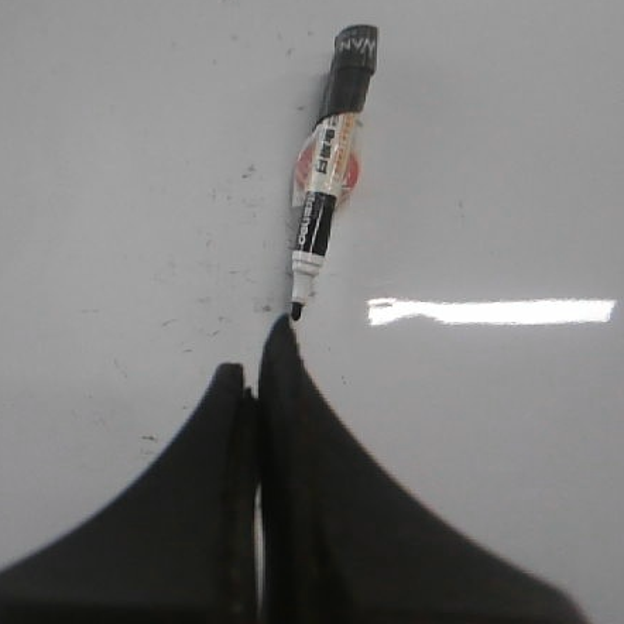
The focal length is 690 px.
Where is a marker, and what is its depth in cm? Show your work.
Location: (352, 69)
Edges: (294, 319), (361, 26)
Size in the image = sqrt((361 - 294)^2 + (319 - 26)^2) = 301 px
True size ≈ 13.6 cm
Distance from the camera = focal length * true size / size in the image = 690 * 13.6 / 301 = 31.2 cm
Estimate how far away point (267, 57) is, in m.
0.347
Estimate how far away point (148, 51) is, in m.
0.351
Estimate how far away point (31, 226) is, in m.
0.343
